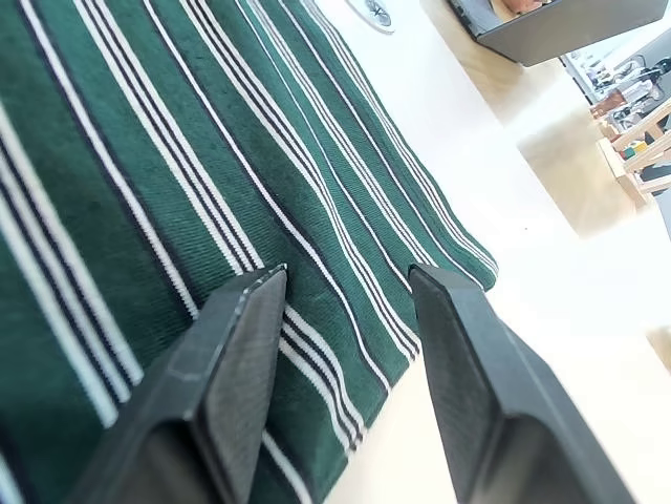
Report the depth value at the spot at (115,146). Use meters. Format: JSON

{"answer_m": 0.08}

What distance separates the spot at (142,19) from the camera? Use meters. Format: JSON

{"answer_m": 0.10}

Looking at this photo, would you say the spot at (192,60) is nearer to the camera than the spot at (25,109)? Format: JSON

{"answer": false}

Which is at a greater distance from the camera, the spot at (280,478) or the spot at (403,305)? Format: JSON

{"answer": "spot at (403,305)"}

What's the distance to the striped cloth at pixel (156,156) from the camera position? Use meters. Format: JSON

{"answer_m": 0.09}

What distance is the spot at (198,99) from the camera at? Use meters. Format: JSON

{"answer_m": 0.11}

